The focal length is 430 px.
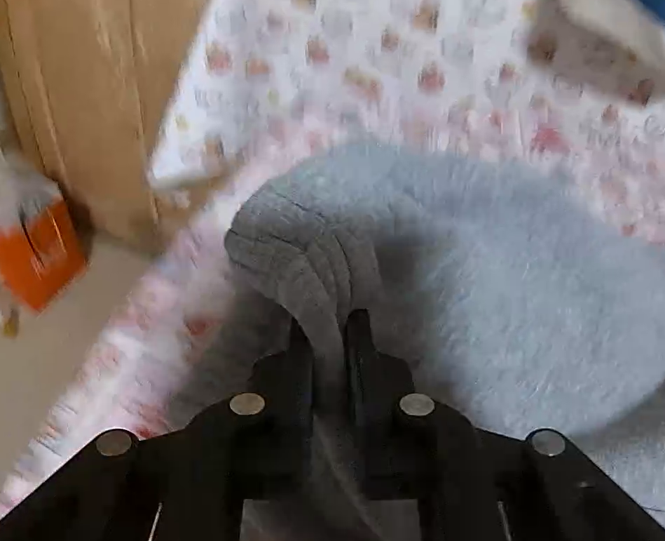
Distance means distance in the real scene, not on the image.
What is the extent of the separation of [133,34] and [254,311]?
0.726 m

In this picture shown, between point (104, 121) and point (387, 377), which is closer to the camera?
point (387, 377)

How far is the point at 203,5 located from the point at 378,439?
71.4 cm

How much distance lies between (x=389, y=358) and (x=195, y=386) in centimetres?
9.1

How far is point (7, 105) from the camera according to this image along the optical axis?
78.5 centimetres

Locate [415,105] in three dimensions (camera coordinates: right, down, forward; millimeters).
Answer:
(90, -175, 434)

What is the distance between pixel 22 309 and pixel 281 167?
102.8 centimetres

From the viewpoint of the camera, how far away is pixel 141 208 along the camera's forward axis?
99.2cm

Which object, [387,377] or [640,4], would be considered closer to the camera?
[387,377]

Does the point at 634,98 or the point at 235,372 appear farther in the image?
the point at 634,98

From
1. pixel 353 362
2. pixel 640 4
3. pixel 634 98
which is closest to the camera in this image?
pixel 353 362

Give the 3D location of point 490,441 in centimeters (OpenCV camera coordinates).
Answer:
(2.9, 3.3, 7.3)

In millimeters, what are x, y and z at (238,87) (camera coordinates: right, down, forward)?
(-99, -189, 414)

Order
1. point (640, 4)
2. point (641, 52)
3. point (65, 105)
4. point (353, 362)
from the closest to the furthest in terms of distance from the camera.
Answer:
point (353, 362) → point (640, 4) → point (641, 52) → point (65, 105)

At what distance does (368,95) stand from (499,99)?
5.68 inches

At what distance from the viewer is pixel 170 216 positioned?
0.985 meters

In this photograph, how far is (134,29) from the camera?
637 millimetres

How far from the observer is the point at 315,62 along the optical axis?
42.9cm

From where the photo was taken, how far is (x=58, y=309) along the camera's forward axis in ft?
3.085

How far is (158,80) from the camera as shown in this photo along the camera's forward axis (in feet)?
2.319

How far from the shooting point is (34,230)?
2.597 ft

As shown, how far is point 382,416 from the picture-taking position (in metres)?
0.081

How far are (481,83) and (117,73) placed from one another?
695mm
